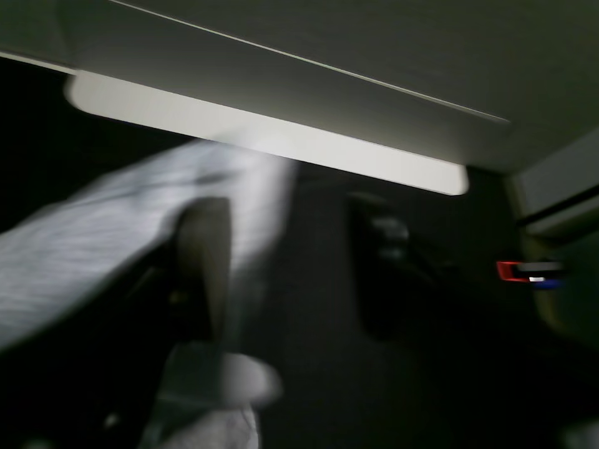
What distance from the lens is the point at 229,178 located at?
0.408 m

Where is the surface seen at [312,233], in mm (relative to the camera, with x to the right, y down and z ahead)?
(16, 11, 425)

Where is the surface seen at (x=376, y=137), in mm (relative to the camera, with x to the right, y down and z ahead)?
(114, -129, 513)

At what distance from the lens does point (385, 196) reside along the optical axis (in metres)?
0.498

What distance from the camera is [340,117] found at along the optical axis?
473 millimetres

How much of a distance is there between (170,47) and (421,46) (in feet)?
0.903

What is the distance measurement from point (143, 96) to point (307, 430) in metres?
0.412

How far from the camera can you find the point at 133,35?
0.359 metres

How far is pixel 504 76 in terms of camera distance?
1.359ft

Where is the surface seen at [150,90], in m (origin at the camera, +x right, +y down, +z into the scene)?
(-0.183, -0.164, 0.414)

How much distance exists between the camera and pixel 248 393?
1.064ft

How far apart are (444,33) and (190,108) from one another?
30.1cm

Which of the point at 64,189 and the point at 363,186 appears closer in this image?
the point at 64,189

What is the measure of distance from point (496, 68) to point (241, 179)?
0.326 meters

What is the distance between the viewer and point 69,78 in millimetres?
379

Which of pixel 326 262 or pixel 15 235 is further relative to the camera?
pixel 326 262

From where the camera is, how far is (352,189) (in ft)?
1.564

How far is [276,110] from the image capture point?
1.507 feet

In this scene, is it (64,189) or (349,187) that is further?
(349,187)

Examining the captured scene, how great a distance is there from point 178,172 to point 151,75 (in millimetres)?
125

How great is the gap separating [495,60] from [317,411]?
430 mm
